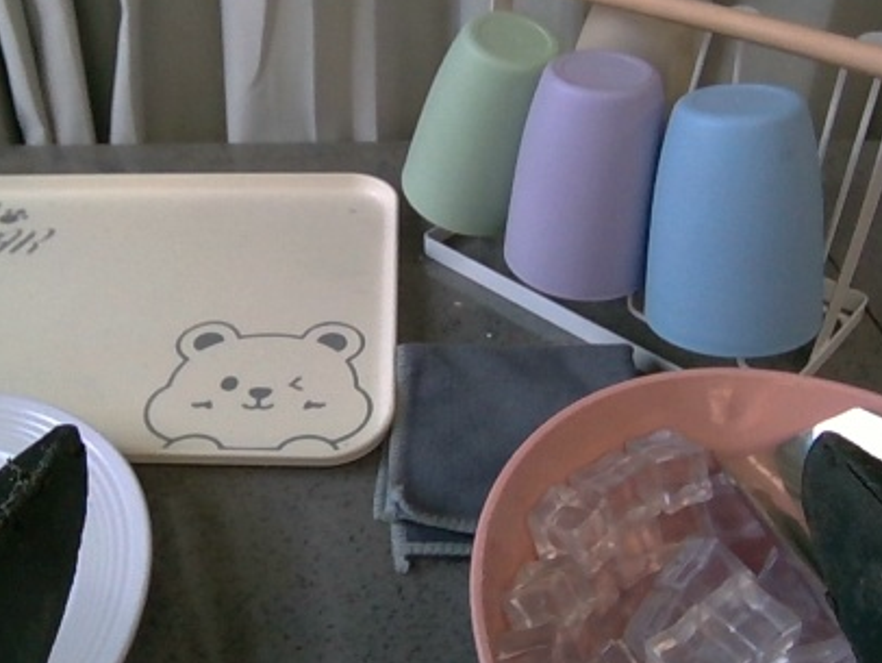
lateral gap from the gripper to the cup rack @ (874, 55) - 21 centimetres right.
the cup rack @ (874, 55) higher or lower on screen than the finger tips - Higher.
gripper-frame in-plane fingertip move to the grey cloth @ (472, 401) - 4 centimetres right; 20 centimetres down.
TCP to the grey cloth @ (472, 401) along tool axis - 26 centimetres.
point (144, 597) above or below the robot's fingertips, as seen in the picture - Below.
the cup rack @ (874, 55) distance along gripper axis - 29 centimetres.
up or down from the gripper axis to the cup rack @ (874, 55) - Down.
